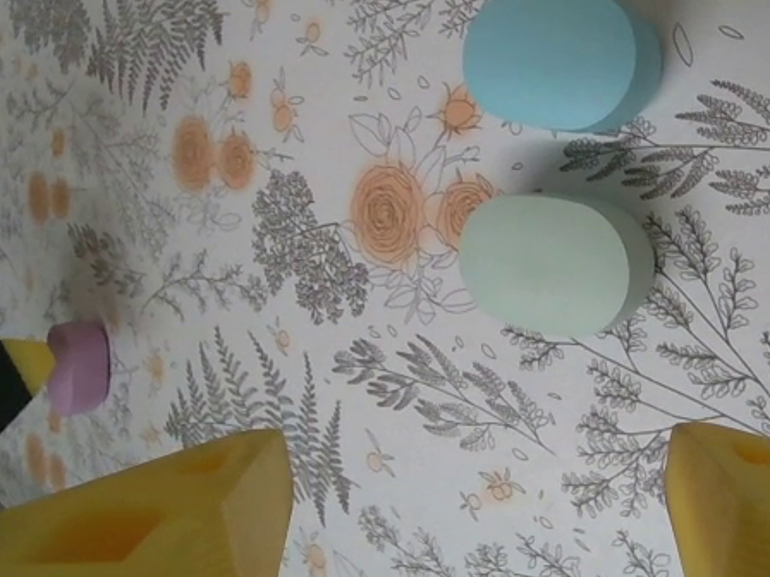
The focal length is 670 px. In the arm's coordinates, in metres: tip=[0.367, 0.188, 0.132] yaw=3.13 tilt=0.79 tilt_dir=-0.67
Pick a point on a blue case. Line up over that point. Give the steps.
Blue case: pixel (561, 57)
Spot straight below the gripper: (739, 329)
Gap right in the picture ≈ -0.038 m
Gap up in the picture ≈ 0.077 m
Picture right, in the arm's axes = (cos(yaw), sin(yaw)) = (cos(3.13), sin(3.13)) = (-1.000, 0.012)
Picture up, in the arm's axes = (-sin(yaw), cos(yaw)) = (-0.012, -1.000)
Move = gap right · picture right + gap up · picture up = -0.038 · (-1.000, 0.012) + 0.077 · (-0.012, -1.000) = (0.037, -0.077) m
Target = tip + move = (0.367, 0.188) + (0.037, -0.077) = (0.404, 0.111) m
Length of the move = √(0.037² + (-0.077)²) = 0.085 m
Lined up already (within 0.02 m)? 0.085 ≥ 0.02, so no
